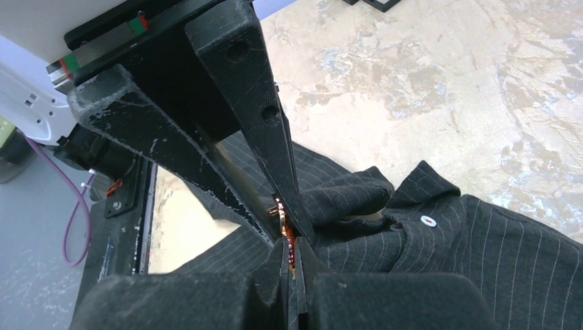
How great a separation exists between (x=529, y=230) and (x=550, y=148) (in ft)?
0.37

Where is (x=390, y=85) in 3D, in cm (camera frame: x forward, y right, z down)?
(41.7, 13.1, -11.7)

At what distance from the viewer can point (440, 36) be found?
0.42 metres

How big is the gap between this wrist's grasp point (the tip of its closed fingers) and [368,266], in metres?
0.11

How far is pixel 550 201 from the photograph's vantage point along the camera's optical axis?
278mm

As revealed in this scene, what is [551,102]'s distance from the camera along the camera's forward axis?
0.32m

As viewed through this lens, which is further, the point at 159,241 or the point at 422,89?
the point at 159,241

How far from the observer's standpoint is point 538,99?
1.068ft

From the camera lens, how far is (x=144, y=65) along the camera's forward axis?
9.8 cm

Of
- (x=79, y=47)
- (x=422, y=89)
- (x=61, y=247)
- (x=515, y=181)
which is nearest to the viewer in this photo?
(x=79, y=47)

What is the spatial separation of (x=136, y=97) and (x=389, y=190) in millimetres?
262

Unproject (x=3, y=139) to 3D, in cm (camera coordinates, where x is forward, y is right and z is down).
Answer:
(69.8, -69.3, -6.8)

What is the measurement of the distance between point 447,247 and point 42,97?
0.53 m

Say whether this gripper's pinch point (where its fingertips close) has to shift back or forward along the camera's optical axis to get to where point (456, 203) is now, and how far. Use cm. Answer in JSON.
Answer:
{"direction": "forward", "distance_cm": 12.6}

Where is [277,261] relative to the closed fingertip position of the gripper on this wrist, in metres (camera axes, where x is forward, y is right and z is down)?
(-0.042, -0.005, -0.003)

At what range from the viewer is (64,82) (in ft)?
0.30

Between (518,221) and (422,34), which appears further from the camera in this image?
(422,34)

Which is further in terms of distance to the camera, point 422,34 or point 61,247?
point 61,247

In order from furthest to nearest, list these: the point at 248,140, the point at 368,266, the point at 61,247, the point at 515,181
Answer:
1. the point at 61,247
2. the point at 515,181
3. the point at 368,266
4. the point at 248,140

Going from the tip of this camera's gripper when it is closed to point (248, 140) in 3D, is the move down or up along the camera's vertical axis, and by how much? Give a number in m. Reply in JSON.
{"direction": "up", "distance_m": 0.048}

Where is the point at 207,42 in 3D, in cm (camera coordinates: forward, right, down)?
(8.9, -2.7, -3.8)

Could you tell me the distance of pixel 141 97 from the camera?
0.309ft

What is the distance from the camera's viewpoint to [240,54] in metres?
0.10

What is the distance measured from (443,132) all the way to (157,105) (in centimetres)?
33.7

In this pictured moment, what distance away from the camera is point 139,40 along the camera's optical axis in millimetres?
90

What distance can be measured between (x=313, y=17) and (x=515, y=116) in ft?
1.30
